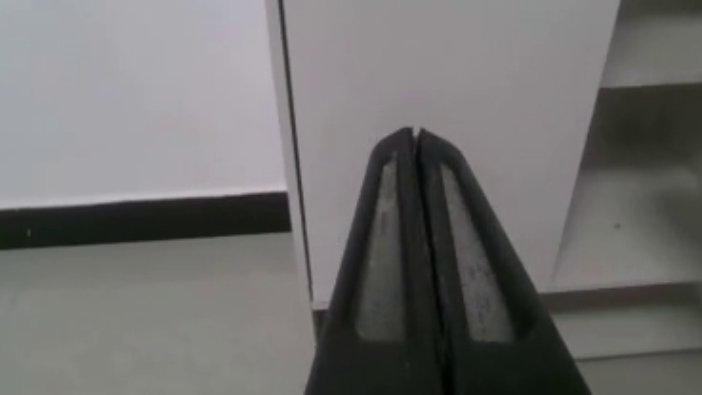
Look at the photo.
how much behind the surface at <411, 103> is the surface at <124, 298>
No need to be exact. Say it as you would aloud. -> Thirty-three centimetres.
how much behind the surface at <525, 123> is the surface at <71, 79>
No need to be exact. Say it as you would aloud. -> Twenty-three centimetres.
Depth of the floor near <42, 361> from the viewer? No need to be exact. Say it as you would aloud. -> Seventy-six centimetres.
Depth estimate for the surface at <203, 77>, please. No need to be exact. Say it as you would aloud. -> Seventy-four centimetres.
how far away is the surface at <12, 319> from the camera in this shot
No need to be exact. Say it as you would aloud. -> Eighty centimetres.
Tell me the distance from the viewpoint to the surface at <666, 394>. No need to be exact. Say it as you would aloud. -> Seventy-three centimetres.
